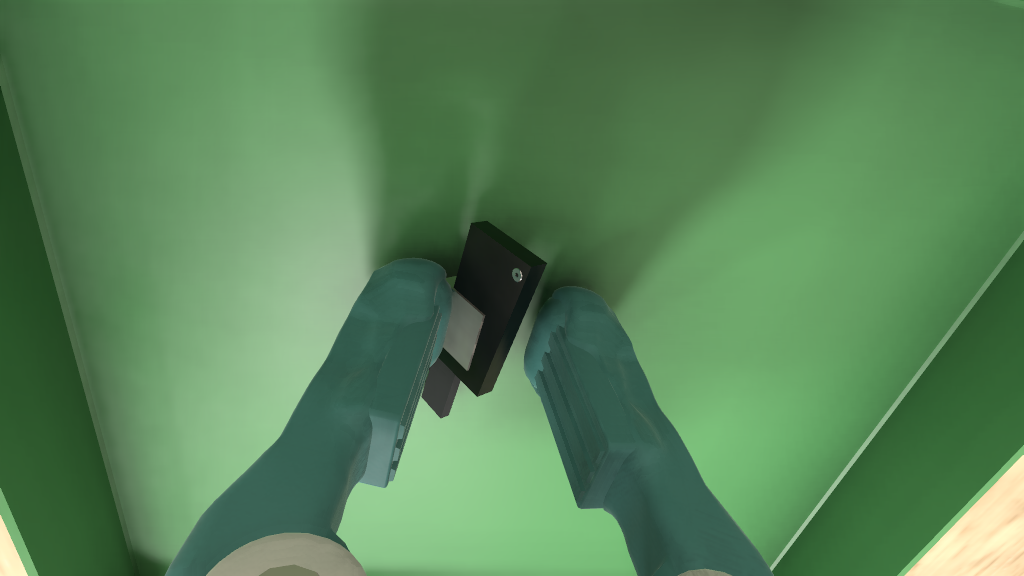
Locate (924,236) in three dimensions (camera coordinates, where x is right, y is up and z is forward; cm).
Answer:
(8.7, 1.1, 12.3)

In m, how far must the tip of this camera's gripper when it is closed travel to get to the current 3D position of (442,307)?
0.02

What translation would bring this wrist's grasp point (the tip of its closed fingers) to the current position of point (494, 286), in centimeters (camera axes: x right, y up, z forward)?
(0.2, 0.7, -1.6)

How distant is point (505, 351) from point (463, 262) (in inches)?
0.75

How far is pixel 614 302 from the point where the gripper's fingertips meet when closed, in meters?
0.03

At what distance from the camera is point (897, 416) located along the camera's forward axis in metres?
0.15

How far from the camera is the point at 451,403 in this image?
132mm

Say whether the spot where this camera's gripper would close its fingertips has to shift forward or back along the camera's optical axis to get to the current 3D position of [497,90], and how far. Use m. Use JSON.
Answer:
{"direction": "back", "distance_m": 0.022}

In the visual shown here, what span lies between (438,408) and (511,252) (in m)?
0.05

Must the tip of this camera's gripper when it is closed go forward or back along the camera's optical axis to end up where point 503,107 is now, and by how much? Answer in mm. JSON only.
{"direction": "back", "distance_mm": 20}

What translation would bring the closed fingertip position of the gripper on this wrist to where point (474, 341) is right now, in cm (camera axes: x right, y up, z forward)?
(-0.2, -0.4, -0.9)

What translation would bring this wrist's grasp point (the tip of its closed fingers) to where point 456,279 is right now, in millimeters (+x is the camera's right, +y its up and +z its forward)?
(-6, 8, -7)

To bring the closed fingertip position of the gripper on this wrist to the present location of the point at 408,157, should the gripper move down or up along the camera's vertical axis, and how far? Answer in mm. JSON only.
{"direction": "up", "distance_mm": 30}

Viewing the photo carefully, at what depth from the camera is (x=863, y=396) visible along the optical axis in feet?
0.49

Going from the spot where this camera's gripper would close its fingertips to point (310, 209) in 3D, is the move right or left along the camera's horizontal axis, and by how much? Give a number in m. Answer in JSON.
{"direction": "left", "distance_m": 0.033}

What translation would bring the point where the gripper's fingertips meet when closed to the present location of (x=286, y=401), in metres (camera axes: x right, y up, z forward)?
(-0.048, -0.020, 0.014)

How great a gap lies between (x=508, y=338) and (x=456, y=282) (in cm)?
1.6

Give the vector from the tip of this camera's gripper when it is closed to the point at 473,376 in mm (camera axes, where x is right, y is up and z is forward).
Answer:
(-3, -11, -6)

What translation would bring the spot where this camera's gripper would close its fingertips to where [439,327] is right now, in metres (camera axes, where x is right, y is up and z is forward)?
(-0.009, -0.001, -0.011)

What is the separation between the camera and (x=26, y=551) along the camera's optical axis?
117mm
